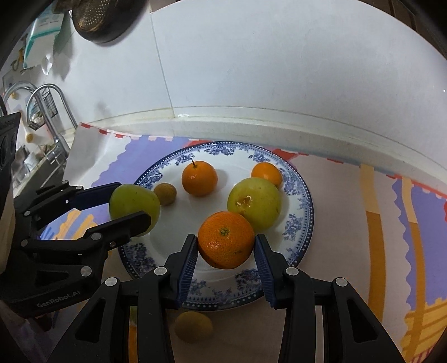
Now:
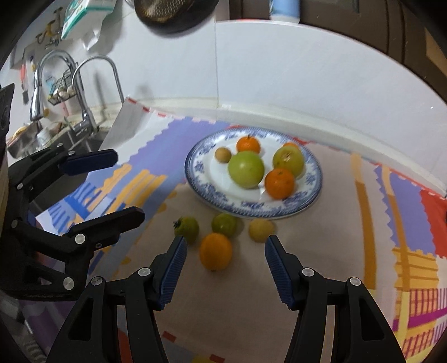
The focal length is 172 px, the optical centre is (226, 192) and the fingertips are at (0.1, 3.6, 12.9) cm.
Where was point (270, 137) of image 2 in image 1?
[240, 153]
